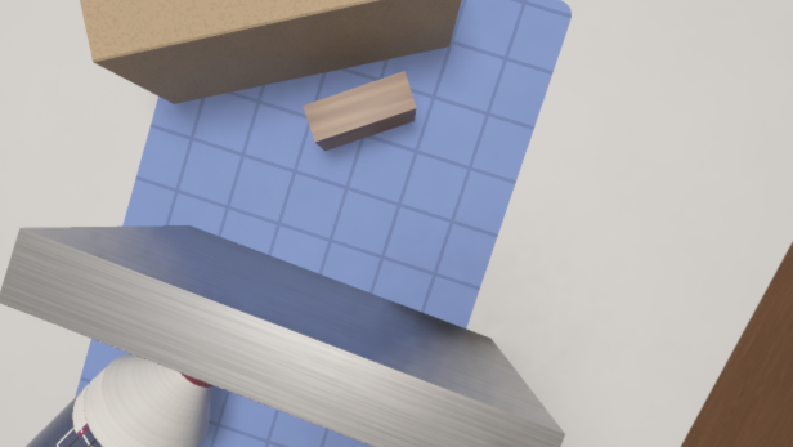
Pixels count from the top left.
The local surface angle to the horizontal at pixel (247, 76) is 90°.
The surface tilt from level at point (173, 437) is 56°.
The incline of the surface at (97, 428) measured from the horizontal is 15°.
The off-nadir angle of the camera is 1°.
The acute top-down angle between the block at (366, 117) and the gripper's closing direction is 18°.
